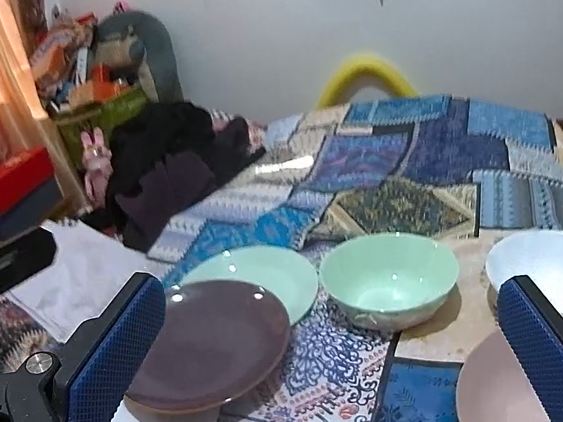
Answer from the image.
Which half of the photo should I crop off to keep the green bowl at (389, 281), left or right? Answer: Left
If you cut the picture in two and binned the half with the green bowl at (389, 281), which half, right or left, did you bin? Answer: Right
